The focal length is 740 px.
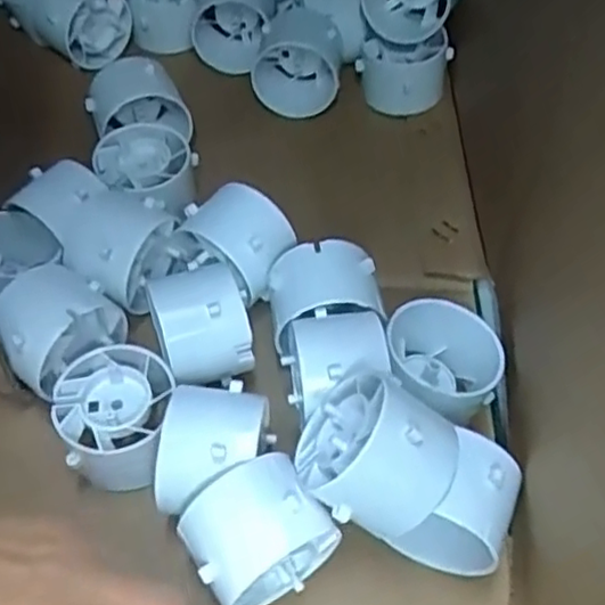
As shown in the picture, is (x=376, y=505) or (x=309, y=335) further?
(x=309, y=335)

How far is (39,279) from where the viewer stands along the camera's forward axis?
310 mm

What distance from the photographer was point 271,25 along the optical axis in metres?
0.42

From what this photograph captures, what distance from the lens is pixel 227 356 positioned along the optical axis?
30.7 cm

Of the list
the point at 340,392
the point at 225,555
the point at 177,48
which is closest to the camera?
the point at 225,555

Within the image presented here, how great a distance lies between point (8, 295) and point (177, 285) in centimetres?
6.8

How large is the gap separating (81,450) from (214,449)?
0.186ft

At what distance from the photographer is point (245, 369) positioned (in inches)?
12.37

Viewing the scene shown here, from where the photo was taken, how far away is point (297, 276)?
12.53 inches

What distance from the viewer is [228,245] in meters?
0.33

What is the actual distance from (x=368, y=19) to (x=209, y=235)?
17.7 cm

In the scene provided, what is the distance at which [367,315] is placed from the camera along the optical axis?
0.30m

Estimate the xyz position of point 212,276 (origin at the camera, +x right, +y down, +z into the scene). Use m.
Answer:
(-0.039, -0.011, 0.319)

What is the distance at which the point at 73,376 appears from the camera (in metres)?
0.30

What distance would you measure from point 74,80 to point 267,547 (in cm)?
34.4

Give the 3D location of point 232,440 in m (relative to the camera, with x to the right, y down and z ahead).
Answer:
(-0.025, 0.050, 0.266)

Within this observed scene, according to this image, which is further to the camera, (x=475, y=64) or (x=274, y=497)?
(x=475, y=64)

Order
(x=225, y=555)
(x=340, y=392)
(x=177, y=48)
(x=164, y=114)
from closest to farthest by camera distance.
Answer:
(x=225, y=555) → (x=340, y=392) → (x=164, y=114) → (x=177, y=48)

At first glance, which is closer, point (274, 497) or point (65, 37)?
point (274, 497)

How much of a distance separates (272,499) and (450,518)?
6.0 centimetres

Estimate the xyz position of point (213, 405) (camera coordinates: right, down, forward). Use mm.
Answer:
(-34, 39, 281)

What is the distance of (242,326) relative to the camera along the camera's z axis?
0.31m

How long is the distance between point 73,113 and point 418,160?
9.46 inches
